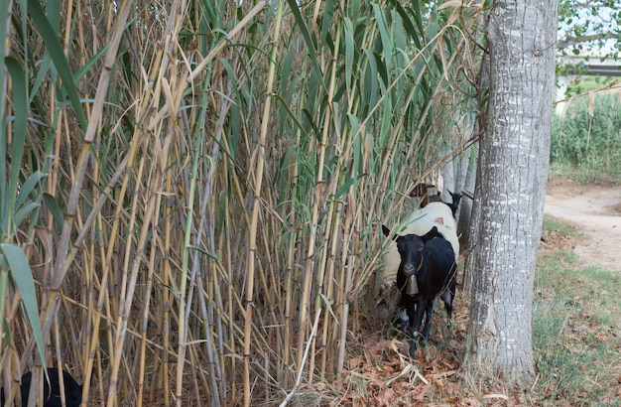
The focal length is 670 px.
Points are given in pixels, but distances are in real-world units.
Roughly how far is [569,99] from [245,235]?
1507mm

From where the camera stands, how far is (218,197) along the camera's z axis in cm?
297

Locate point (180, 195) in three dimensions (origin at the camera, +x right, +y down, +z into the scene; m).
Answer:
(-0.51, -0.03, 2.63)

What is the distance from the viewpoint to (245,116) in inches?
111

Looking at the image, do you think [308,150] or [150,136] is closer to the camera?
[150,136]

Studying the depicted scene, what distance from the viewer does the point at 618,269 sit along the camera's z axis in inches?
267

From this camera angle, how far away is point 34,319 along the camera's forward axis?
1.28 meters

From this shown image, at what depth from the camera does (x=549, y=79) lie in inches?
124

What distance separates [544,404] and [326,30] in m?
1.95

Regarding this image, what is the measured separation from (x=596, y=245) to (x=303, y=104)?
654cm

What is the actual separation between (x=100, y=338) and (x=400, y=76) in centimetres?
190

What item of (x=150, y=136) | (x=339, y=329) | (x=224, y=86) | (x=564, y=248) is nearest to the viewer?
(x=150, y=136)

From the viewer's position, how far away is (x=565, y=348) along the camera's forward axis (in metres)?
3.62

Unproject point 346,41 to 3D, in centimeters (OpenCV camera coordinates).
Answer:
(13, -57, 237)

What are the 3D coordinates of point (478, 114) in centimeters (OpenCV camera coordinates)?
(87, -46, 347)

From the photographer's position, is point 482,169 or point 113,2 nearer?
point 113,2

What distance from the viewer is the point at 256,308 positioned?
9.58 feet

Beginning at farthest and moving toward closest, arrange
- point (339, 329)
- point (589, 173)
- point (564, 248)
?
point (589, 173) > point (564, 248) > point (339, 329)

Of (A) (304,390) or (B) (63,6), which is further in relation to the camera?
(A) (304,390)

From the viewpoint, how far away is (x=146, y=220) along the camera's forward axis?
2.02 meters

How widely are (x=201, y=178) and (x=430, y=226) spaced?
2.00 m

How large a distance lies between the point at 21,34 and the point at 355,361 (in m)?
2.21

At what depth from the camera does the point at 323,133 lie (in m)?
2.58
